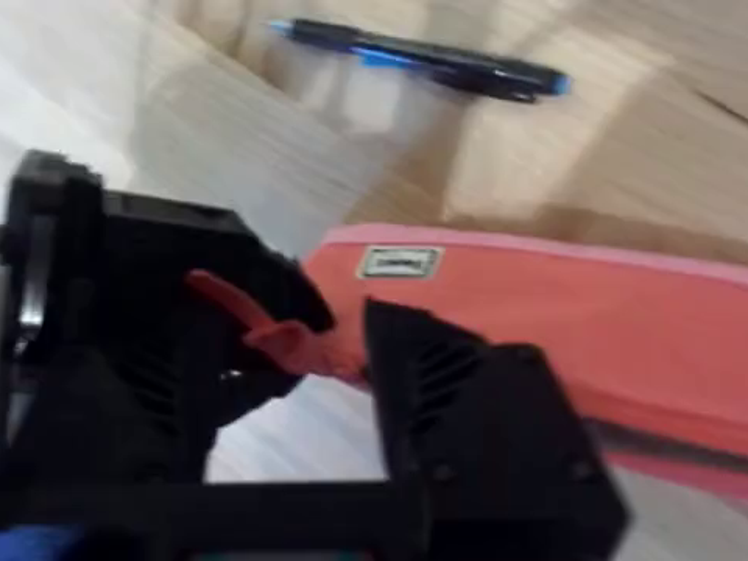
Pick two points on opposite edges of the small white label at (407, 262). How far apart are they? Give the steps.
Physical size ≈ 3.5 cm
Opposite edges: (362, 262), (438, 262)
Size in the image = 438 - 362 = 76 px
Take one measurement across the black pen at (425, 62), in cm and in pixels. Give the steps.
Physical size ≈ 13.3 cm
Opposite edges: (284, 35), (568, 90)
Size in the image = sqrt((568 - 284)^2 + (90 - 35)^2) = 289 px
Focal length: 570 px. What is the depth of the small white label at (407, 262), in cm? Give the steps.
Depth = focal length * physical size / size in the image = 570 * 3.5 / 76 = 26.2 cm
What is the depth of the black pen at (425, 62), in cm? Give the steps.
Depth = focal length * physical size / size in the image = 570 * 13.3 / 289 = 26.2 cm
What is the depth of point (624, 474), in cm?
28.1
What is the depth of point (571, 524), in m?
0.101
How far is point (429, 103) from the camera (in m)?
0.268
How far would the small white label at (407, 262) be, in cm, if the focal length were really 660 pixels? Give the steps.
Depth = focal length * physical size / size in the image = 660 * 3.5 / 76 = 30.4 cm
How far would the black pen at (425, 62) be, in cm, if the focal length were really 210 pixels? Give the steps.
Depth = focal length * physical size / size in the image = 210 * 13.3 / 289 = 9.7 cm
